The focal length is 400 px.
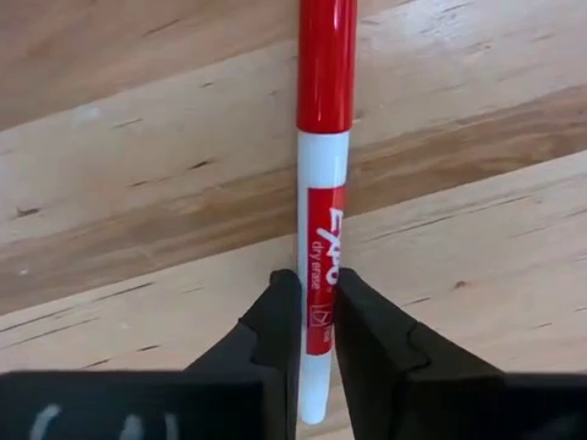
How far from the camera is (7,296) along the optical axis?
0.289ft

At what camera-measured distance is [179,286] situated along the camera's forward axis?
88 mm

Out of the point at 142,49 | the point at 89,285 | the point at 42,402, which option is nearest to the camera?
the point at 42,402

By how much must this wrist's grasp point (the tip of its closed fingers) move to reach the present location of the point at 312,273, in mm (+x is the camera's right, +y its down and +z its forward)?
(-4, -8, -22)

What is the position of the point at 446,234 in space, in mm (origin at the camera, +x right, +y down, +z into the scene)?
(34, 3, 89)

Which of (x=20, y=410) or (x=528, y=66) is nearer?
(x=20, y=410)

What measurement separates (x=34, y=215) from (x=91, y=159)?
1.9 centimetres

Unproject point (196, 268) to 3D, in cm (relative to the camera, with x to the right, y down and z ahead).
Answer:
(-2.1, 1.1, 8.6)

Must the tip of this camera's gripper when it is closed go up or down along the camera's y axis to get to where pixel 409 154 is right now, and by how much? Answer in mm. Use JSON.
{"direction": "up", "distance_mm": 33}

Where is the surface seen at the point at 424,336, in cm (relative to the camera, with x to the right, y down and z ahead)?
(2.3, 2.1, 7.0)

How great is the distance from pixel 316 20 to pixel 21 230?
72mm

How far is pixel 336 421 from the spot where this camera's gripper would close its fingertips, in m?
0.04

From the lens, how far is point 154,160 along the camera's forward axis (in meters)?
0.08

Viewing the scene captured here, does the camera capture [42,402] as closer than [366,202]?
Yes

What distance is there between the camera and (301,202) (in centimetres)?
8.2

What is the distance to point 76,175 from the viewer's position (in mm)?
77

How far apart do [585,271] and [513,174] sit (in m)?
0.03

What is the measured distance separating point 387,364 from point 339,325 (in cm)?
2.7

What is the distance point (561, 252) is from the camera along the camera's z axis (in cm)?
9.2

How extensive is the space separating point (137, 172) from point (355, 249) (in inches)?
1.95

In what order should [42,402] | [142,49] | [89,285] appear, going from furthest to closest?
[89,285], [142,49], [42,402]

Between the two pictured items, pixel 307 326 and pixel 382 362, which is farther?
pixel 307 326

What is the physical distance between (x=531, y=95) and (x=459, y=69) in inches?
0.61

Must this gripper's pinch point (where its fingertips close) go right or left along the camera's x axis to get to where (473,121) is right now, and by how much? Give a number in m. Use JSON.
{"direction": "right", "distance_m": 0.028}

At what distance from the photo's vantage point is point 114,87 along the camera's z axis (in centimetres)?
7.0

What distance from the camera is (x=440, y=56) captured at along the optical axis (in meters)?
0.07

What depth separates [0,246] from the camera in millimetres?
83
